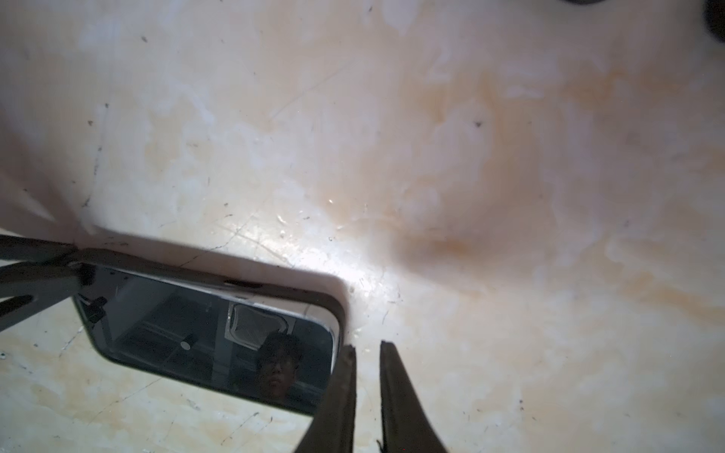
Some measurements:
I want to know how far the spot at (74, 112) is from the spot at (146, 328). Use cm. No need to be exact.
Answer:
11 centimetres
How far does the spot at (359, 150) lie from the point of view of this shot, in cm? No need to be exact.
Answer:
10 centimetres
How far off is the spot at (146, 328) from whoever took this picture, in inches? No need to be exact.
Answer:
6 inches
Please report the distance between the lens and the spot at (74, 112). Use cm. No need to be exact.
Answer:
11 centimetres
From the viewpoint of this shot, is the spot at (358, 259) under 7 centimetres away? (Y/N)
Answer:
N
